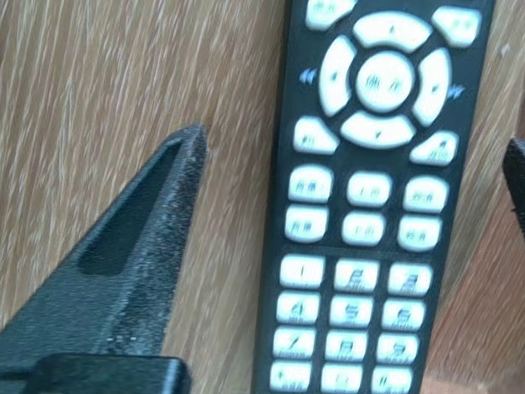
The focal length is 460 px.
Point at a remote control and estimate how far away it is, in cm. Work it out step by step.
Position in the image: (371, 197)
Opposite edges: (276, 141), (464, 160)
Span in the image = sqrt((464 - 276)**2 + (160 - 141)**2) = 189 px
Actual span ~ 5.0 cm
Depth = focal length * actual span / span in the image = 460 * 5.0 / 189 = 12.2 cm
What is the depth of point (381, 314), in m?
0.130
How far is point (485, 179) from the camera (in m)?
0.141
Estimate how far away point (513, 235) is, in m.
0.265
